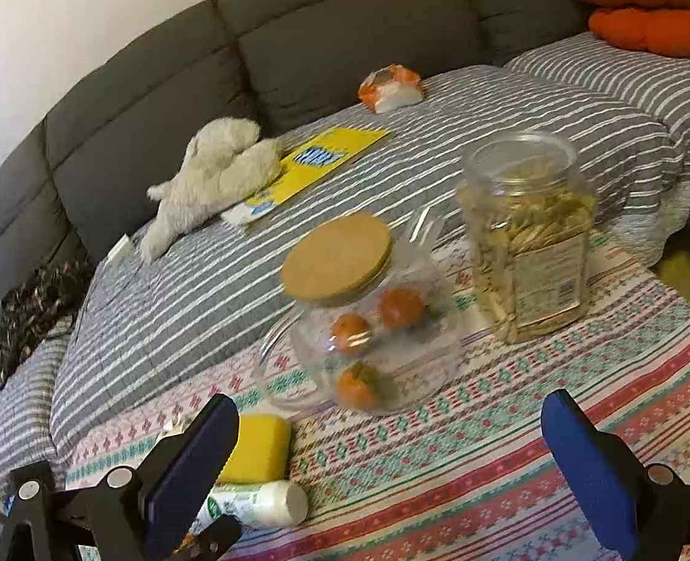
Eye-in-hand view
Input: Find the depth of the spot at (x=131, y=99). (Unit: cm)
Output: 73.4
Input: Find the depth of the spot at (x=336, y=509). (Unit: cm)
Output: 24.9
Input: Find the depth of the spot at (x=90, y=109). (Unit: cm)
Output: 73.4
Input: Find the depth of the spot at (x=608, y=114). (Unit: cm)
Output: 41.9
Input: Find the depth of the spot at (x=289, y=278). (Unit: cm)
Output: 26.5
